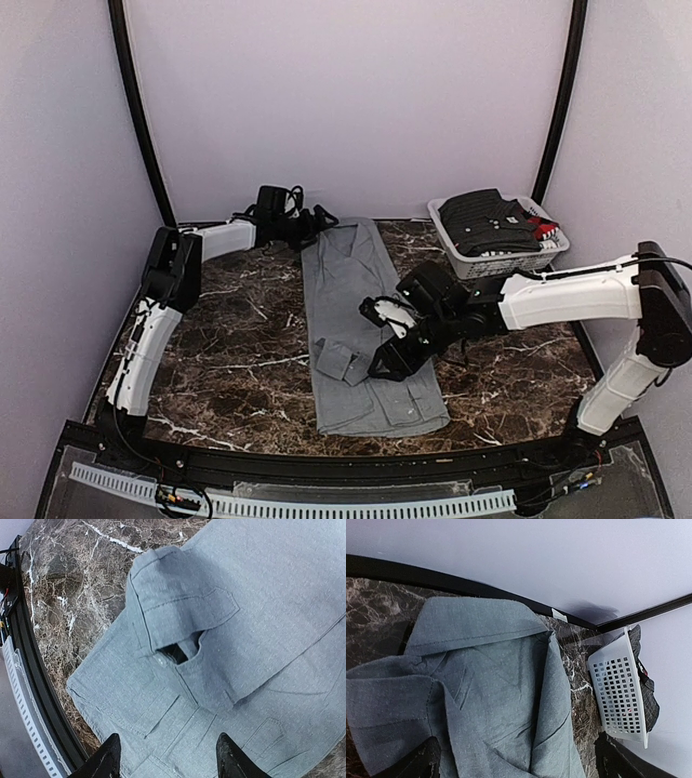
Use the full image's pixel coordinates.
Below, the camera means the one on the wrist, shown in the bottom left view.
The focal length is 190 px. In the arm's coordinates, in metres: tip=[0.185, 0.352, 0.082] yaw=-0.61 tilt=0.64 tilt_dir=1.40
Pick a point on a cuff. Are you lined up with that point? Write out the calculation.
Cuff: at (178, 611)
Spot straight below the gripper: (191, 716)
Gap right in the image: about 0.004 m
Gap up in the image: about 0.076 m
Image right, in the arm's axes = (cos(yaw), sin(yaw)) = (cos(-0.61), sin(-0.61)) = (0.820, -0.573)
Image up, in the arm's axes = (-sin(yaw), cos(yaw)) = (0.573, 0.820)
Move = gap right * image right + gap up * image up = 0.004 * (0.820, -0.573) + 0.076 * (0.573, 0.820) = (0.047, 0.060) m
Goal = tip + move = (0.185, 0.352) + (0.047, 0.060) = (0.232, 0.412) m
Distance to move = sqrt(0.047^2 + 0.060^2) = 0.076 m
Lined up (within 0.02 m)? 0.076 >= 0.02, so no
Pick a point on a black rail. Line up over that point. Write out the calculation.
Black rail: at (46, 694)
Spot straight below the gripper: (191, 716)
Gap right in the image: about -0.212 m
Gap up in the image: about 0.003 m
Image right, in the arm's axes = (cos(yaw), sin(yaw)) = (cos(-0.61), sin(-0.61)) = (0.820, -0.573)
Image up, in the arm's axes = (-sin(yaw), cos(yaw)) = (0.573, 0.820)
Move = gap right * image right + gap up * image up = -0.212 * (0.820, -0.573) + 0.003 * (0.573, 0.820) = (-0.172, 0.124) m
Goal = tip + move = (0.185, 0.352) + (-0.172, 0.124) = (0.013, 0.476) m
Distance to move = sqrt((-0.172)^2 + 0.124^2) = 0.212 m
Lined up before the move (within 0.02 m)? 0.212 >= 0.02, so no
